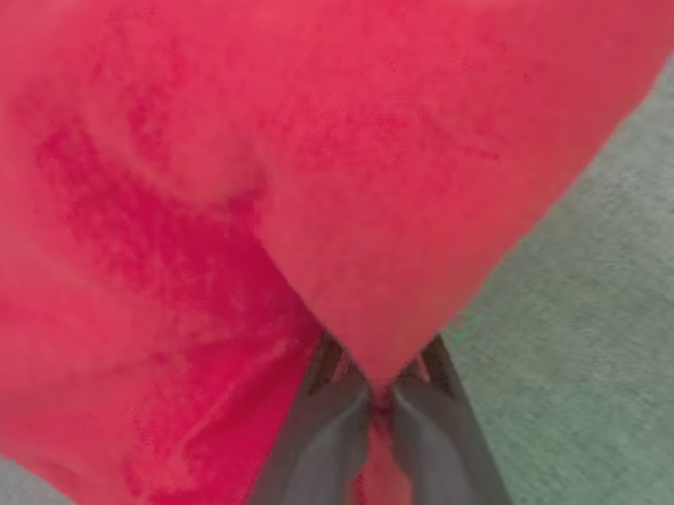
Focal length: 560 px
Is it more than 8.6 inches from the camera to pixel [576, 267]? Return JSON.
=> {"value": false}
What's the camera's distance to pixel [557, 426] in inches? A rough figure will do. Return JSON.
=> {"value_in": 5}
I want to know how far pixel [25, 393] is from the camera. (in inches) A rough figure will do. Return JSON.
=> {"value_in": 6}
